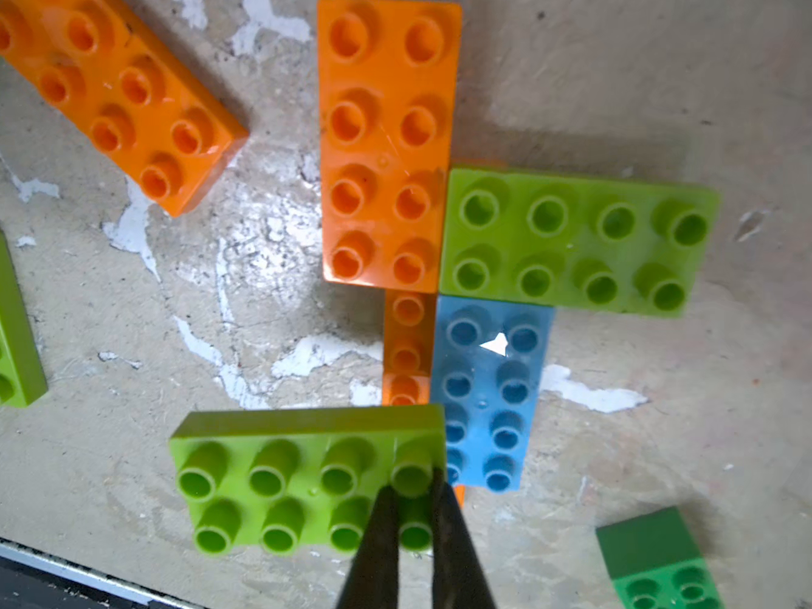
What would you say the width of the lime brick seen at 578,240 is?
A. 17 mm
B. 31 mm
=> B
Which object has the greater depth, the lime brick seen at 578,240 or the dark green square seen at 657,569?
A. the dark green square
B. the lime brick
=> A
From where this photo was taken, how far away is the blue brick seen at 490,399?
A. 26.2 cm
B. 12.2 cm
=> B
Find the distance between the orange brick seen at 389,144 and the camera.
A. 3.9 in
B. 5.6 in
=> A
